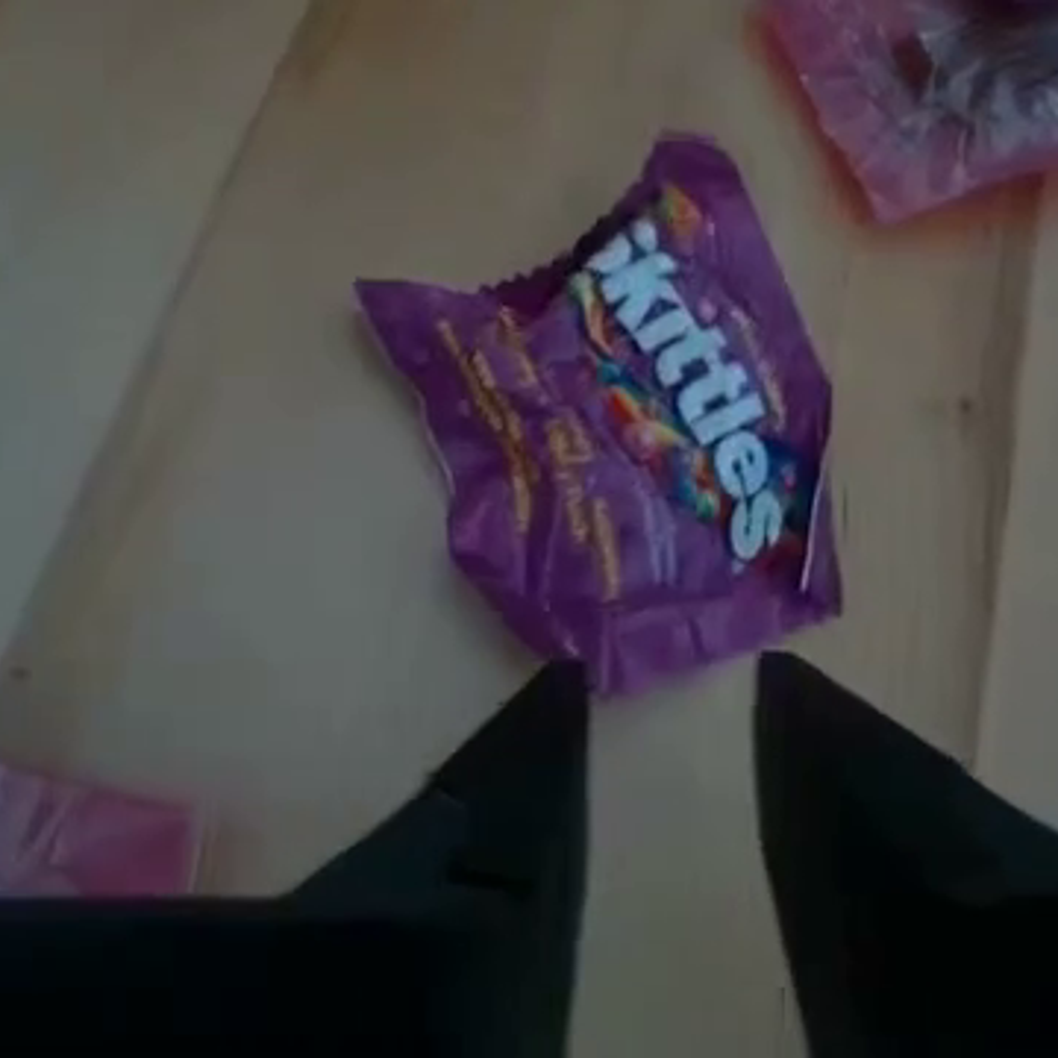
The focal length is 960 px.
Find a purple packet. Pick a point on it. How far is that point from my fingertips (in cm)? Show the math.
Where the fingertips would meet: pixel (651, 695), depth: about 10.9 cm
Purple packet: pixel (618, 409), depth: about 14.5 cm
Forward = object depth - fingertip depth = 14.5 - 10.9 = 3.6 cm
Right of the fingertips: about -0.1 cm
Down from the fingertips: about -3.7 cm
Distance = sqrt(forward^2 + right^2 + down^2) = sqrt(3.6^2 + (-0.1)^2 + (-3.7)^2) = 5.2 cm
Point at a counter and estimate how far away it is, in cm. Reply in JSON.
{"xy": [77, 383], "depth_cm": 13.9}
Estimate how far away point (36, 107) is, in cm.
15.1
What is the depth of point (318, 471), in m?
0.140
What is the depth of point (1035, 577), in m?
0.153
